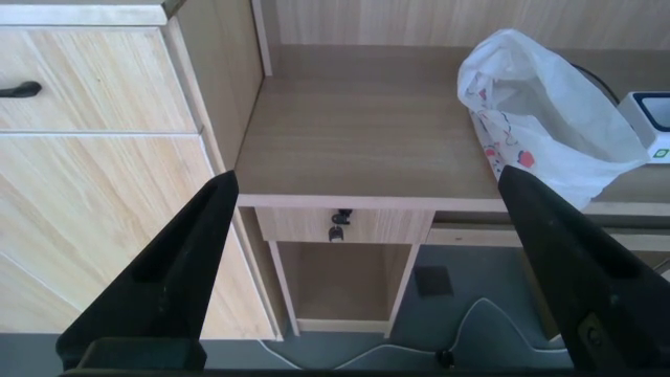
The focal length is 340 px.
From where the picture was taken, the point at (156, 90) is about 14.5in away.
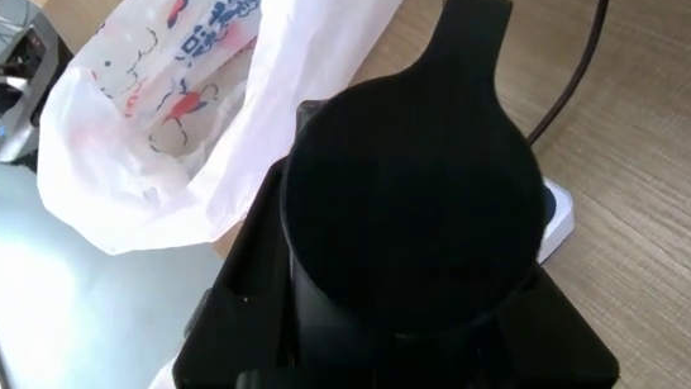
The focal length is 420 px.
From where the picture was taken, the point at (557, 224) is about 7.5in away.
